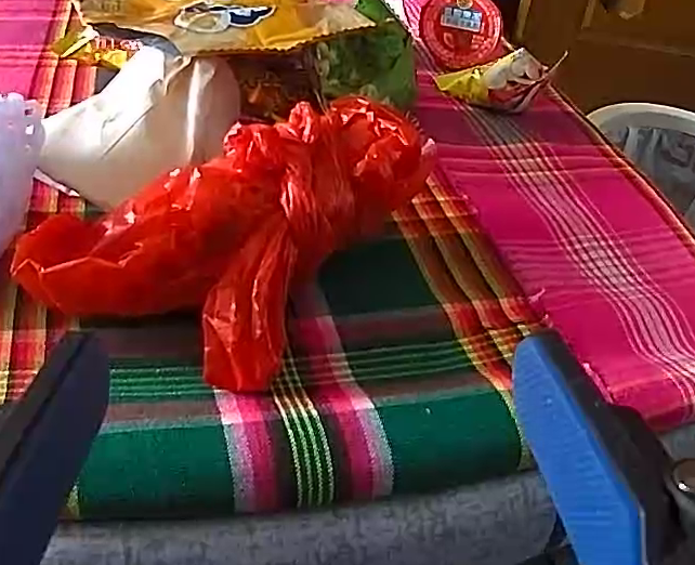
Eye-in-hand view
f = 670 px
<question>So how far is the spot at x=653, y=401 from the spot at x=37, y=351 in cm? Format: JSON</question>
<answer>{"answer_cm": 18.2}</answer>
<question>What's the range from the camera to the spot at x=344, y=345 in cm? Format: JSON</question>
<answer>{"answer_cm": 19.7}</answer>
<question>how far past the spot at x=577, y=156 is the spot at x=398, y=7, depth-wise
Answer in cm. Format: JSON</question>
<answer>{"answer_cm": 10.6}</answer>
<question>Straight-line distance, the spot at x=205, y=255 to the spot at x=25, y=342 in cm? Format: JSON</question>
<answer>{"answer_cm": 6.0}</answer>
<question>I need the actual distance from the spot at x=344, y=345 to the spot at x=577, y=156, not the on-screen one. Answer in cm. Format: JSON</question>
<answer>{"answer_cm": 17.0}</answer>
